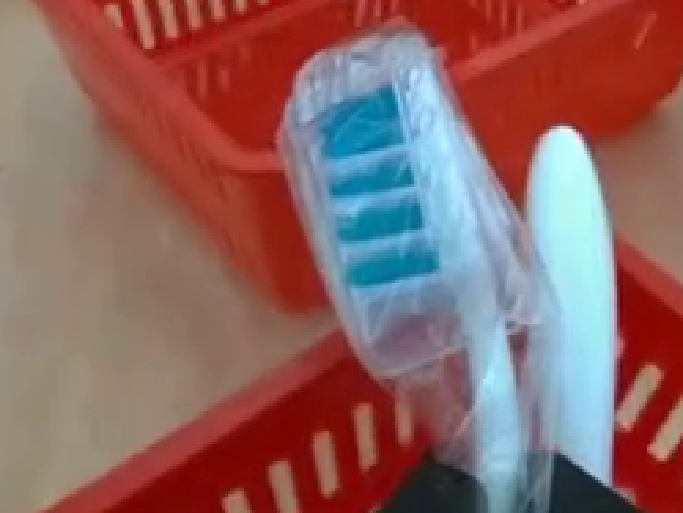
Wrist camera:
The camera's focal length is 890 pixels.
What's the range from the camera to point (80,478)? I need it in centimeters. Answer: About 16.2cm.
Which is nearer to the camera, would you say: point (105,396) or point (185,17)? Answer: Point (105,396).
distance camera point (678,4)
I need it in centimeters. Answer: About 18.4cm.
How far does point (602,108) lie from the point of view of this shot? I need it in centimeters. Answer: About 20.2cm.
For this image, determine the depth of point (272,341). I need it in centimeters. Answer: About 18.3cm.
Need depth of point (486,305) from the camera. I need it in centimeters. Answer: About 9.9cm.
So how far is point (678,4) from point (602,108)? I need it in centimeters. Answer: About 2.8cm.
